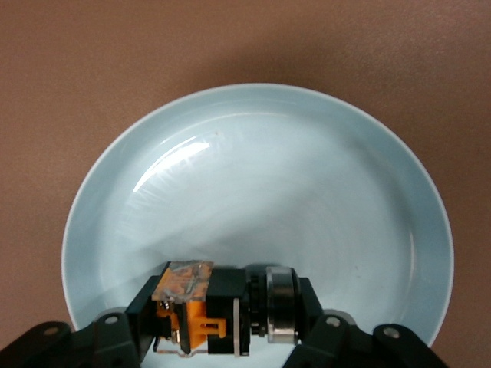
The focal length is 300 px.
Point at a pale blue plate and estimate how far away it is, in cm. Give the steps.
Location: (239, 175)
Edges: (75, 201), (446, 218)
Size in the image = sqrt((446 - 75)^2 + (218 - 201)^2) = 371 px
Physical size: about 17.1 cm
Distance = focal length * physical size / size in the image = 300 * 17.1 / 371 = 13.8 cm
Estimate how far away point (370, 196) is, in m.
0.145
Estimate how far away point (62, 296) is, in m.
0.166
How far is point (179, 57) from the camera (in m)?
0.140
